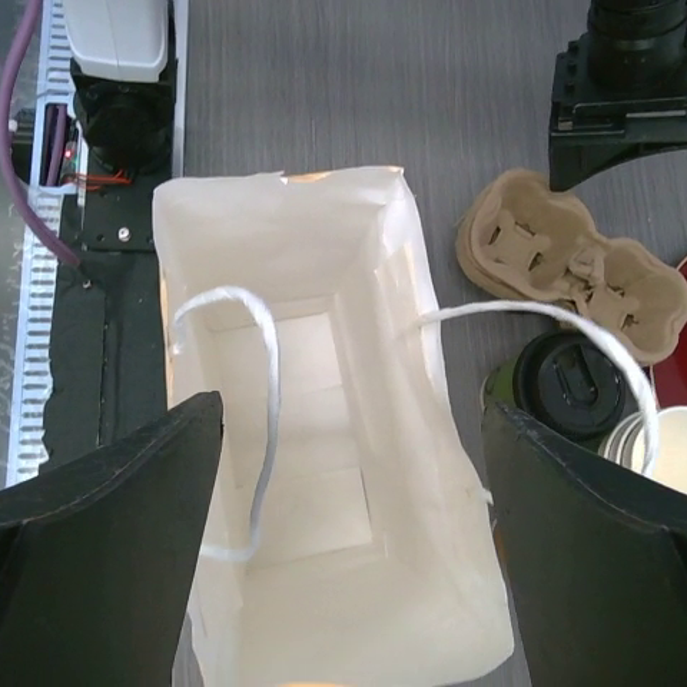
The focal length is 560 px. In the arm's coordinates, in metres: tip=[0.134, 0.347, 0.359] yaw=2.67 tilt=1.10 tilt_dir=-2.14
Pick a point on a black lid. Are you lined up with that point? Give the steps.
Black lid: at (568, 385)
Where the gripper would land if lowered vertically: (278, 448)
Gap right in the picture: about 0.204 m
Gap up in the picture: about 0.045 m
Picture right, in the arm's axes = (cos(yaw), sin(yaw)) = (cos(2.67), sin(2.67)) = (-0.891, 0.454)
Picture up, in the arm's axes = (-sin(yaw), cos(yaw)) = (-0.454, -0.891)
Move = gap right * picture right + gap up * picture up = 0.204 * (-0.891, 0.454) + 0.045 * (-0.454, -0.891) = (-0.202, 0.053) m
Target = tip + move = (0.134, 0.347) + (-0.202, 0.053) = (-0.068, 0.400) m
Distance to move = sqrt((-0.202)^2 + 0.053^2) = 0.209 m
Lined up (within 0.02 m)? 0.209 >= 0.02, so no
